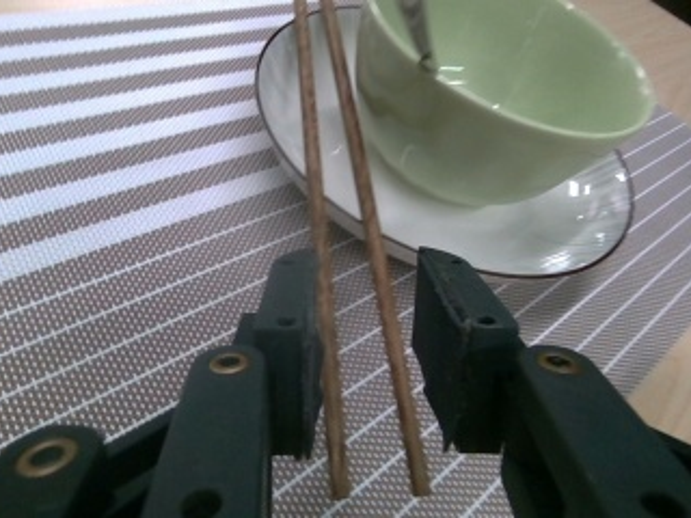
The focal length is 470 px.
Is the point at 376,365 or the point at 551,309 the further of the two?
the point at 551,309

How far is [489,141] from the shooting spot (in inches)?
6.25

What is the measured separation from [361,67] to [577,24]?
0.11 m

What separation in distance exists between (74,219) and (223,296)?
2.44 inches

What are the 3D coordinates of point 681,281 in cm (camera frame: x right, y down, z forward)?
(17.2, 1.2, 24.8)

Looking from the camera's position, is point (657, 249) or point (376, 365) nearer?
point (376, 365)

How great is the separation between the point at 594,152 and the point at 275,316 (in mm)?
140

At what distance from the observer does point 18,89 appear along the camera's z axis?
0.632ft

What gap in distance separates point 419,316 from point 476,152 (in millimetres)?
88

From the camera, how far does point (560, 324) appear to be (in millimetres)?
206

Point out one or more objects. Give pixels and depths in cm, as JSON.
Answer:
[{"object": "chopsticks", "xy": [374, 236], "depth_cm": 15.1}]

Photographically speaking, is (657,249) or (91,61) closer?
(91,61)

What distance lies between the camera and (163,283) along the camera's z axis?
0.16 metres

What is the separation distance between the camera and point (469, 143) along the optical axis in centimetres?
16.2

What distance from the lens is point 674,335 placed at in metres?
0.22

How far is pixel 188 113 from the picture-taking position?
0.21 metres

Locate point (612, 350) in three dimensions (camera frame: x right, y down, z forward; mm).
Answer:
(114, 39, 206)

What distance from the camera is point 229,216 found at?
7.34 inches
